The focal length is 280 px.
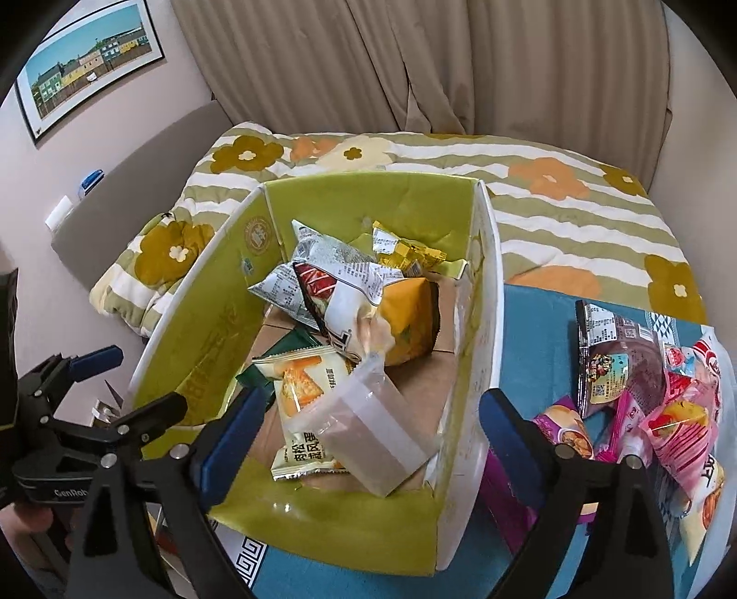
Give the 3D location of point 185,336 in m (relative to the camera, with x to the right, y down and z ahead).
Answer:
(-0.159, 0.019, 0.207)

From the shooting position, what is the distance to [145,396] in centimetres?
16.0

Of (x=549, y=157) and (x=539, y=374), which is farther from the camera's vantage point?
(x=549, y=157)

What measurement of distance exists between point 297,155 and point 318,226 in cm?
85.3

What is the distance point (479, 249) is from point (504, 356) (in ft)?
0.350

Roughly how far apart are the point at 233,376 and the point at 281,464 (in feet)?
0.392

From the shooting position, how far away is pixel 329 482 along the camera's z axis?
200mm

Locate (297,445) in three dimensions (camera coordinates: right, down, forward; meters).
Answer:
(-0.054, 0.099, 0.193)

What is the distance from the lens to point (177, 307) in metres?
0.197

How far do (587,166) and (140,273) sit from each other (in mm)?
1511

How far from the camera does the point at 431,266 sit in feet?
0.974

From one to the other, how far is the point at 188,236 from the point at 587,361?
0.970 metres

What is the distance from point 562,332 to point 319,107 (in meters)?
1.340

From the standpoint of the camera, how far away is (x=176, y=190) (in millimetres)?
871

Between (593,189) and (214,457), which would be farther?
(593,189)

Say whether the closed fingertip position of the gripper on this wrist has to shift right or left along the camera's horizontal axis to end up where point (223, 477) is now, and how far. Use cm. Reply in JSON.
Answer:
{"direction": "left", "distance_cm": 4.7}

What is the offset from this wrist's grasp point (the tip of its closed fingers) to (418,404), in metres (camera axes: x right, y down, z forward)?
(0.042, 0.041, 0.105)

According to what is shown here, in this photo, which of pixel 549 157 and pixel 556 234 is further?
pixel 549 157

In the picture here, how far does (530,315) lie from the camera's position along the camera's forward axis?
0.264 meters

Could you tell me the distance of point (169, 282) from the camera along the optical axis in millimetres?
663

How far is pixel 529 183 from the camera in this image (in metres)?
0.667

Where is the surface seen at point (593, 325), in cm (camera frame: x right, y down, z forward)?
(20.7, 1.0, 20.1)

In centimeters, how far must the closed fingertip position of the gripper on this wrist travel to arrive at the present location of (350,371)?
8.0

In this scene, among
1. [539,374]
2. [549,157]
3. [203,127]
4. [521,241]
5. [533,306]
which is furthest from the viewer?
[203,127]

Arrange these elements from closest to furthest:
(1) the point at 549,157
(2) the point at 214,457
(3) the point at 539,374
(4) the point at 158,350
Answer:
(2) the point at 214,457
(4) the point at 158,350
(3) the point at 539,374
(1) the point at 549,157

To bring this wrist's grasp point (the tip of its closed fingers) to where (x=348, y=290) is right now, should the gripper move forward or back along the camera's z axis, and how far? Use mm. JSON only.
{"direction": "forward", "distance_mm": 66}

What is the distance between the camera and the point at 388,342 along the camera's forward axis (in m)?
0.195
